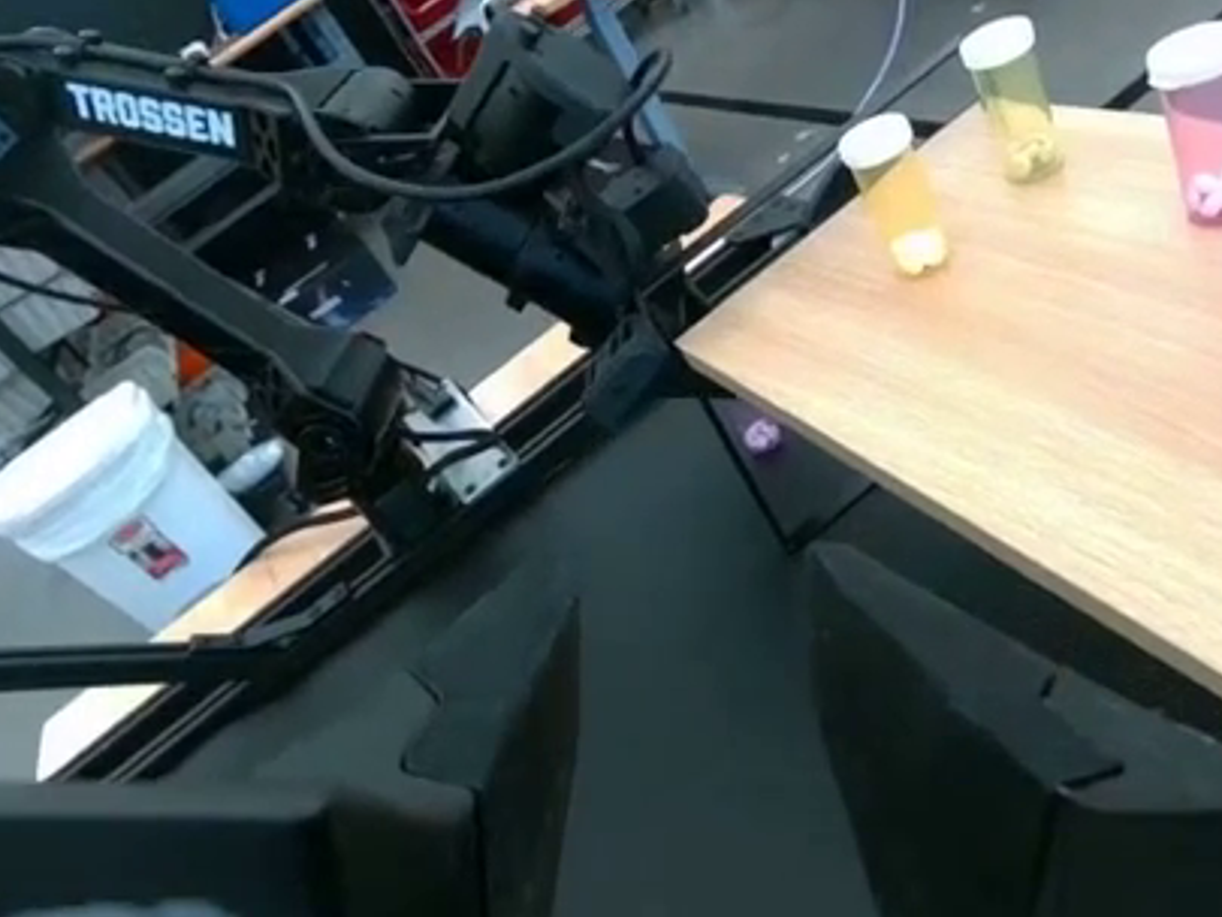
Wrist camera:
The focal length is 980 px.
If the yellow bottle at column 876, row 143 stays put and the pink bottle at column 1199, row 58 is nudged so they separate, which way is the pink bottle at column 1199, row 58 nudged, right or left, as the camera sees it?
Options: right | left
right
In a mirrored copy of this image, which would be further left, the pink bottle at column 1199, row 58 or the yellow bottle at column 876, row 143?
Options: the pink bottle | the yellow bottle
the pink bottle
